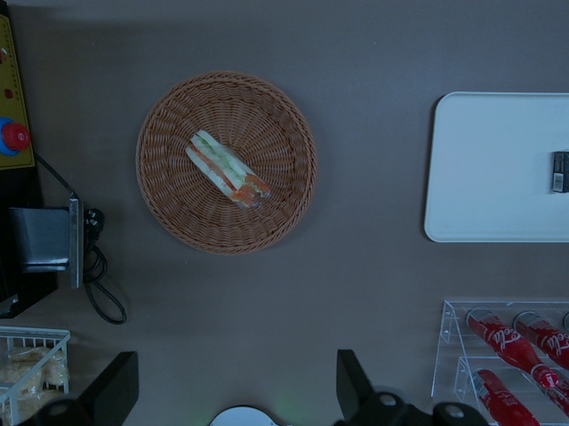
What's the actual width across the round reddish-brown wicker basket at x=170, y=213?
About 0.291 m

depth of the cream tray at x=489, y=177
About 0.618 m

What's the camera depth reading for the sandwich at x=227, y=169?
About 0.499 m

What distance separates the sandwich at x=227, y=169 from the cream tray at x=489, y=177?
About 0.467 m

